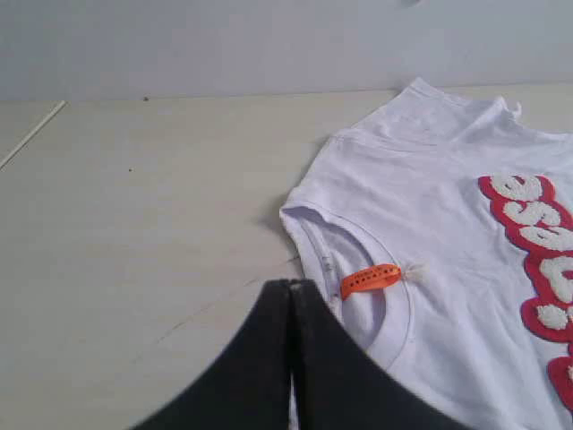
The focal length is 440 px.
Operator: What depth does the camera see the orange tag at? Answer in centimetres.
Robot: 34.8 cm
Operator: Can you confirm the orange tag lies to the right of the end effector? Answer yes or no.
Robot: yes
